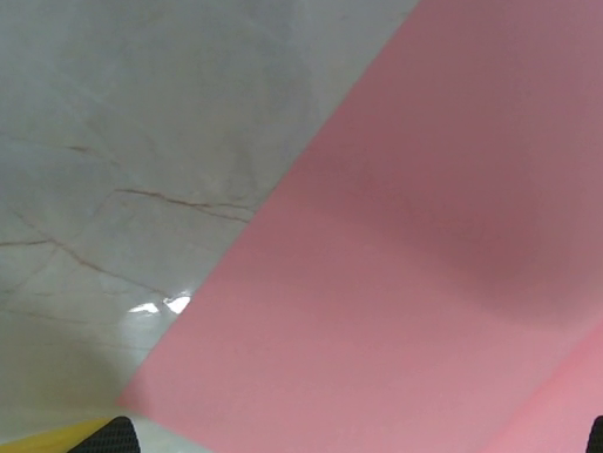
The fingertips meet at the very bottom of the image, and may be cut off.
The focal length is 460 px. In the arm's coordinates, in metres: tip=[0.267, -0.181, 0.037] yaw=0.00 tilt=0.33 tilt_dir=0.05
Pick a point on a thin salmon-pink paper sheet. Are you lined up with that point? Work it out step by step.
Thin salmon-pink paper sheet: pixel (493, 262)
Going straight down, the gripper lands at: (331, 377)
Gap right in the image ≈ 0.040 m
Gap up in the image ≈ 0.025 m
Image right, in the arm's axes = (cos(yaw), sin(yaw)) = (cos(0.00), sin(0.00)) = (1.000, 0.000)
Image up, in the arm's axes = (-sin(yaw), cos(yaw)) = (0.000, 1.000)
Move = gap right * image right + gap up * image up = 0.040 * (1.000, 0.000) + 0.025 * (0.000, 1.000) = (0.040, 0.025) m
Goal = tip + move = (0.267, -0.181) + (0.040, 0.025) = (0.307, -0.156) m
Distance to move = sqrt(0.040^2 + 0.025^2) = 0.047 m
Lined up (within 0.02 m)? 0.047 >= 0.02, so no
